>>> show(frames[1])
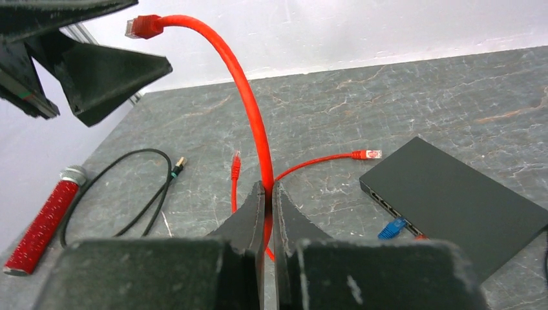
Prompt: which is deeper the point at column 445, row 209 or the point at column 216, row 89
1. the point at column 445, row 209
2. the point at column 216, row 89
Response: 2

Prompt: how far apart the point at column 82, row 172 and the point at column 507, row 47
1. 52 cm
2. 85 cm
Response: 2

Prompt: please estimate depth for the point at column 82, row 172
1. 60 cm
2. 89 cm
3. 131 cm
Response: 1

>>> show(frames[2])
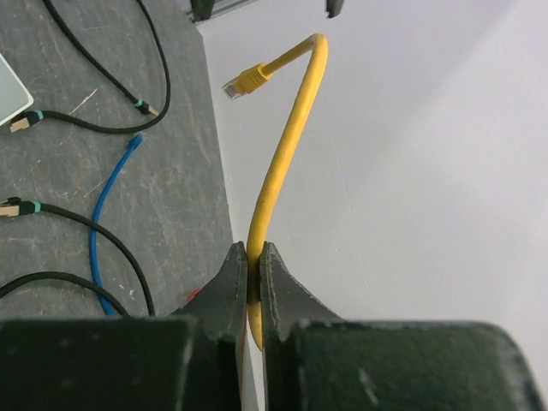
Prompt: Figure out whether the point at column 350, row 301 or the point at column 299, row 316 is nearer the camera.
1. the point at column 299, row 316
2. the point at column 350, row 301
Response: 1

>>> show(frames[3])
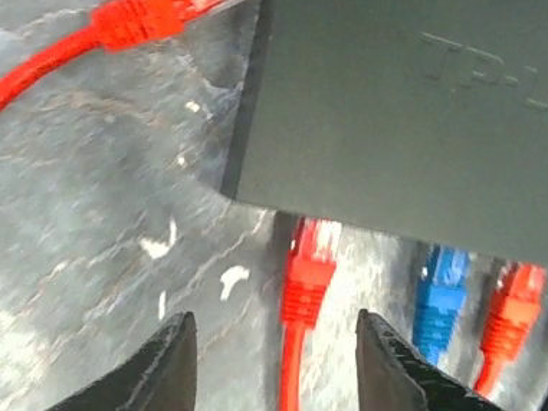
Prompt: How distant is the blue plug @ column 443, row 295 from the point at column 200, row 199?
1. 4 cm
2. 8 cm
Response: 2

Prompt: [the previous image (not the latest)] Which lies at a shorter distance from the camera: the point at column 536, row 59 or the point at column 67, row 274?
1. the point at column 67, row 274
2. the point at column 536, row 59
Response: 1

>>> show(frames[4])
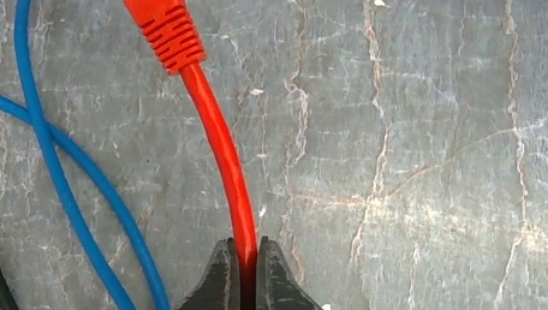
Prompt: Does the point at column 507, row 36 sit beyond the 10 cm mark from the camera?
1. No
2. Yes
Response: 2

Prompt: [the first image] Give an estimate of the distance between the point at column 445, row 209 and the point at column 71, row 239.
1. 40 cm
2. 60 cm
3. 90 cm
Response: 2

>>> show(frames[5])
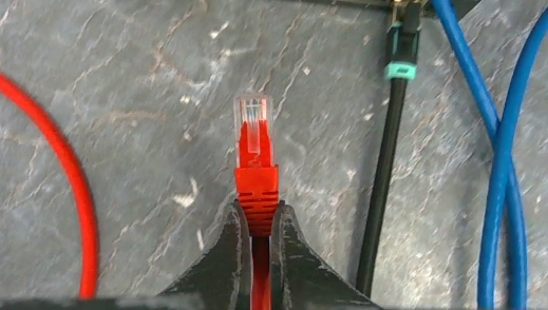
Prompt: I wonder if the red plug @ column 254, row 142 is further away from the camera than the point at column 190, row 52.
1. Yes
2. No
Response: 2

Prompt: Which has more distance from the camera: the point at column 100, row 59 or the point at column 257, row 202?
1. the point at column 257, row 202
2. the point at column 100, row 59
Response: 2

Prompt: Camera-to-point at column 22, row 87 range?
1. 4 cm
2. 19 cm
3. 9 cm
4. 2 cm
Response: 2

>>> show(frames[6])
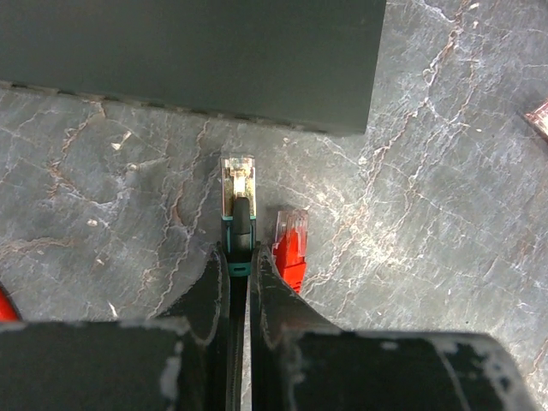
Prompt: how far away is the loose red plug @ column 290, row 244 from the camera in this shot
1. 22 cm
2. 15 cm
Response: 2

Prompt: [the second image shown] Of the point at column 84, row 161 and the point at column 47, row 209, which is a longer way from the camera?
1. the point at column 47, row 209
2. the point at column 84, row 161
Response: 2

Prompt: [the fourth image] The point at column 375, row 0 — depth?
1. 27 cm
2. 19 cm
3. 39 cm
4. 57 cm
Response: 1

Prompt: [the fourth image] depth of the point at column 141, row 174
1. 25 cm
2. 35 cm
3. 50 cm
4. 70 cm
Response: 1

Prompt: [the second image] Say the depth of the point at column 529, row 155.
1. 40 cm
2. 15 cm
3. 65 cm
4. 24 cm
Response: 3

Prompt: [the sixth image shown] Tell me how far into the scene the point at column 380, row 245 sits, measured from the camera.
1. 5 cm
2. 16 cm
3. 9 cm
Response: 2

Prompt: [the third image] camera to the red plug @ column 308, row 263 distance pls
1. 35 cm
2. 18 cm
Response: 2

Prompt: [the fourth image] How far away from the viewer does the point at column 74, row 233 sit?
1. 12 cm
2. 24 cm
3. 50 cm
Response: 2

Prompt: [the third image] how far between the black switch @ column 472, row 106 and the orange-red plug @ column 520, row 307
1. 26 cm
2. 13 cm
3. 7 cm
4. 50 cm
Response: 3

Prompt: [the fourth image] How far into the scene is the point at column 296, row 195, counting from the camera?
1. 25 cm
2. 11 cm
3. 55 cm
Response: 1

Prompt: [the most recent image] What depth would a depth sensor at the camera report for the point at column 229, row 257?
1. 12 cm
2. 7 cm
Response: 1

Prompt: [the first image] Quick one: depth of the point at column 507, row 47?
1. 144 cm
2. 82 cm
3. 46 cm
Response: 3

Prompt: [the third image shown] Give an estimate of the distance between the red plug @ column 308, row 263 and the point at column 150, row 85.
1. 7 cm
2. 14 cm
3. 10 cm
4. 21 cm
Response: 1

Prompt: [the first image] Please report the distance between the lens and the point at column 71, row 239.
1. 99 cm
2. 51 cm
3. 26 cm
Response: 2

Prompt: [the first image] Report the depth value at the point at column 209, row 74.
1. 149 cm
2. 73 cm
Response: 2

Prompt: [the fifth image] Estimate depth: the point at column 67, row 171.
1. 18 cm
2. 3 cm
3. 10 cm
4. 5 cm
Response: 1

